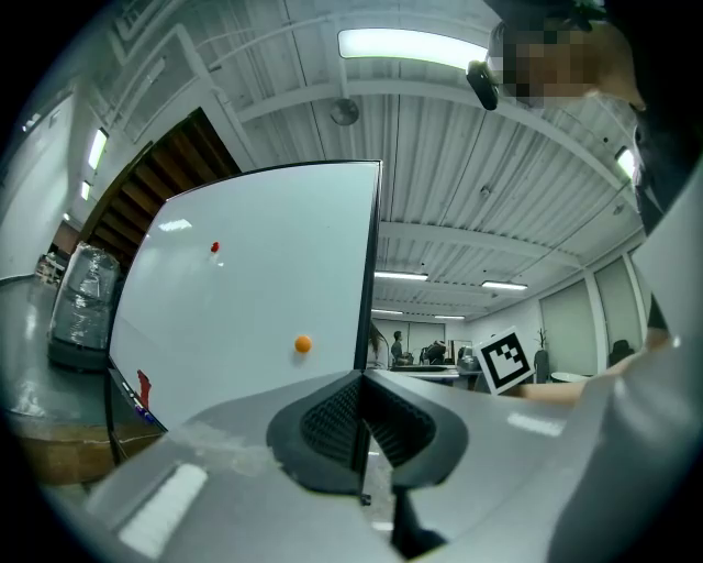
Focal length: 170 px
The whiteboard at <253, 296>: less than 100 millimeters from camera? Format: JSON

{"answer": false}

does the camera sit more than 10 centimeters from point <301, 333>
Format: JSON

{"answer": true}

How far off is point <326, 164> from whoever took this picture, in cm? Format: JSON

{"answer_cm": 46}

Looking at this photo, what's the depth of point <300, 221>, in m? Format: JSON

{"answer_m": 0.37}

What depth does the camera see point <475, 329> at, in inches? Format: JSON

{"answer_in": 177}

